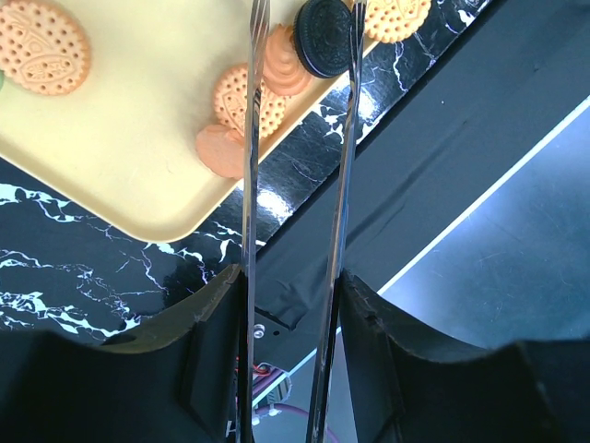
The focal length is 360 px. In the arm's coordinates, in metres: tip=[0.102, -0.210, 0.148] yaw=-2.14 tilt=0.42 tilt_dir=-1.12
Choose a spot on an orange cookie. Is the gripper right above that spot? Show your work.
Orange cookie: at (43, 45)
Going straight down, the gripper lands at: (251, 162)
Offset right in the image ≈ -0.113 m
Offset up in the image ≈ 0.080 m
Image right, in the arm's axes = (cos(yaw), sin(yaw)) = (cos(-2.14), sin(-2.14)) = (-0.539, -0.842)
Image up, in the arm's axes = (-sin(yaw), cos(yaw)) = (0.842, -0.539)
Move = offset right × image right + offset up × image up = -0.113 × (-0.539, -0.842) + 0.080 × (0.842, -0.539) = (0.128, 0.052) m
Goal = tip + move = (0.102, -0.210) + (0.128, 0.052) = (0.230, -0.158) m
Length of the move = √(0.128² + 0.052²) = 0.138 m
Lined up (within 0.02 m)? 0.138 ≥ 0.02, so no
